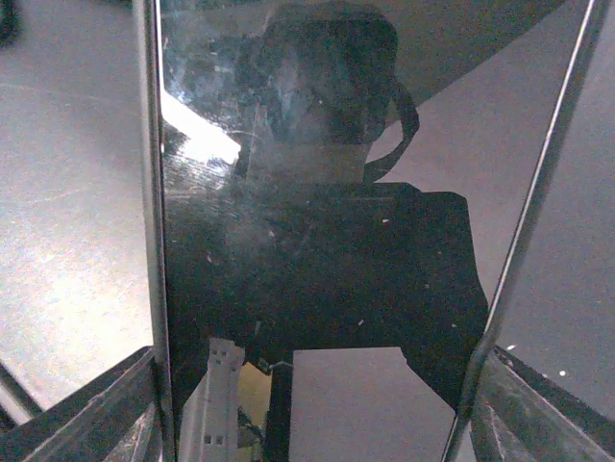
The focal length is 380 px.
How far does the surface at <88, 170> lie from the point of view of this shot? -> About 27.7 centimetres.
How far does the surface at <277, 405> lie from the point of view of this shot? -> About 8.9 centimetres.
How far does the surface at <356, 30> lie from the point of view of this shot? -> About 6.8 centimetres.
How far does the surface at <163, 64> lie from the point of view of this shot? -> About 6.8 centimetres.
How far does the surface at <196, 238> lie from the point of view of this shot? -> About 7.6 centimetres.
How far does the surface at <48, 166> lie from the point of view of this shot? -> About 27.7 centimetres.
What depth does the camera see the surface at <523, 278> at? -> About 27.4 centimetres.
